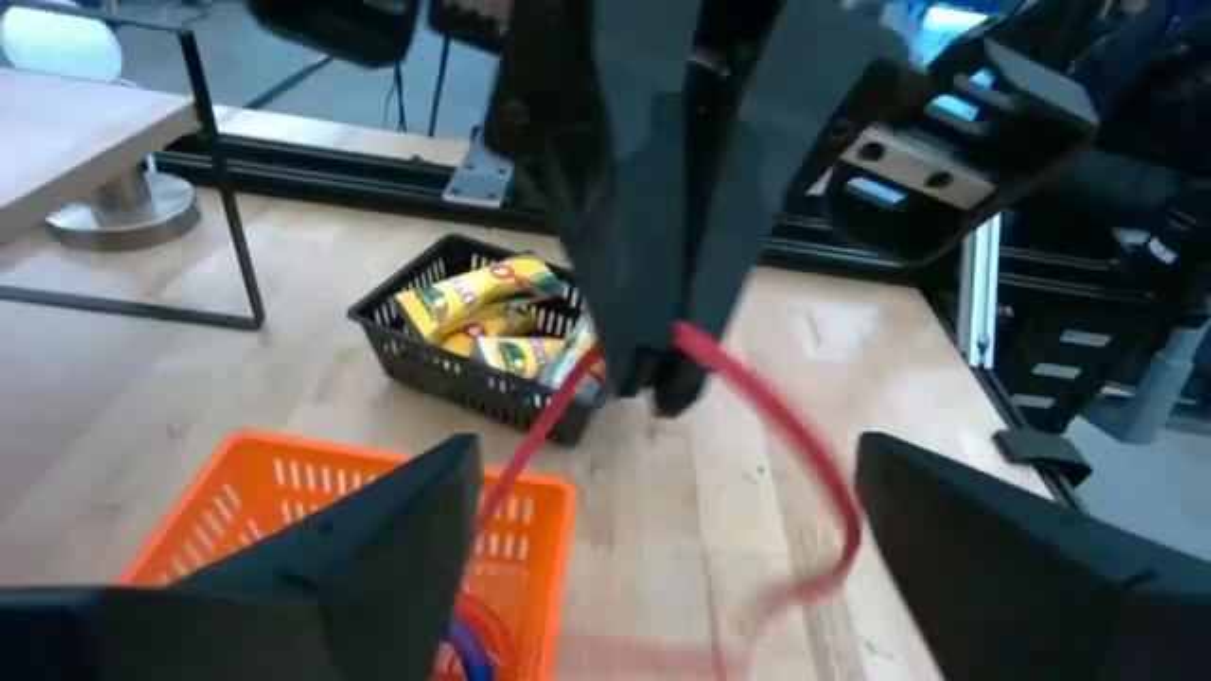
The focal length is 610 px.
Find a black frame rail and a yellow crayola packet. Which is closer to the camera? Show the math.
Black frame rail: pixel (246, 322), depth ~ 41.6 cm
Yellow crayola packet: pixel (451, 303), depth ~ 36.0 cm
Depths: 36.0 < 41.6
Closer to the camera: yellow crayola packet
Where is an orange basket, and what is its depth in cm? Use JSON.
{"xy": [271, 479], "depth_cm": 27.8}
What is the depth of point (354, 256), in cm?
50.5
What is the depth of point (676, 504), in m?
0.35
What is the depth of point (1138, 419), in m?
1.10
